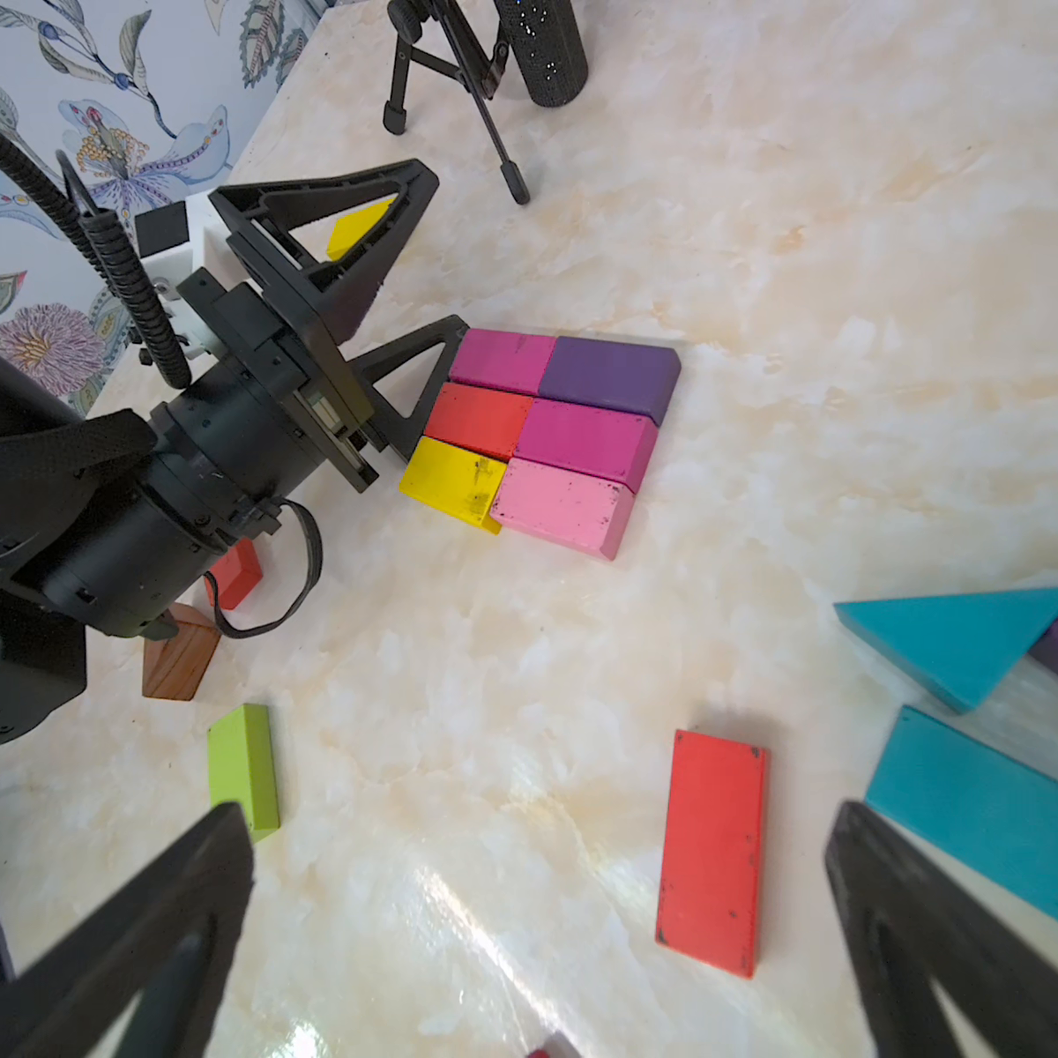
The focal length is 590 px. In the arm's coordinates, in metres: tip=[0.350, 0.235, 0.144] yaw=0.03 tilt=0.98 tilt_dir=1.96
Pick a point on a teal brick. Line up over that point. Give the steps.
Teal brick: at (1021, 830)
Where the gripper would land: (708, 825)
Gap right in the picture ≈ 0.082 m
Gap up in the picture ≈ 0.001 m
Picture right, in the arm's axes = (cos(yaw), sin(yaw)) = (cos(0.03), sin(0.03)) = (1.000, 0.030)
Picture up, in the arm's axes = (-sin(yaw), cos(yaw)) = (-0.030, 1.000)
Move = gap right × picture right + gap up × picture up = 0.082 × (1.000, 0.030) + 0.001 × (-0.030, 1.000) = (0.082, 0.003) m
New position = tip + move = (0.350, 0.235) + (0.082, 0.003) = (0.432, 0.238) m
Length of the move = √(0.082² + 0.003²) = 0.082 m
Lined up before moving (within 0.02 m)? 0.082 ≥ 0.02, so no
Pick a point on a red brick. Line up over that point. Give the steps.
Red brick: at (712, 853)
Where the gripper would land: (708, 825)
Gap right in the picture ≈ 0.001 m
Gap up in the picture ≈ -0.007 m
Picture right, in the arm's axes = (cos(yaw), sin(yaw)) = (cos(0.03), sin(0.03)) = (1.000, 0.030)
Picture up, in the arm's axes = (-sin(yaw), cos(yaw)) = (-0.030, 1.000)
Move = gap right × picture right + gap up × picture up = 0.001 × (1.000, 0.030) + (-0.007) × (-0.030, 1.000) = (0.001, -0.007) m
New position = tip + move = (0.350, 0.235) + (0.001, -0.007) = (0.351, 0.228) m
Length of the move = √(0.001² + (-0.007)²) = 0.007 m
Lined up before moving (within 0.02 m)? 0.007 < 0.02, so yes
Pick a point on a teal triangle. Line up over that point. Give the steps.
Teal triangle: at (955, 637)
Where the gripper would land: (708, 825)
Gap right in the picture ≈ 0.076 m
Gap up in the picture ≈ 0.046 m
Picture right, in the arm's axes = (cos(yaw), sin(yaw)) = (cos(0.03), sin(0.03)) = (1.000, 0.030)
Picture up, in the arm's axes = (-sin(yaw), cos(yaw)) = (-0.030, 1.000)
Move = gap right × picture right + gap up × picture up = 0.076 × (1.000, 0.030) + 0.046 × (-0.030, 1.000) = (0.075, 0.048) m
New position = tip + move = (0.350, 0.235) + (0.075, 0.048) = (0.425, 0.283) m
Length of the move = √(0.075² + 0.048²) = 0.089 m
Lined up before moving (within 0.02 m)? 0.089 ≥ 0.02, so no
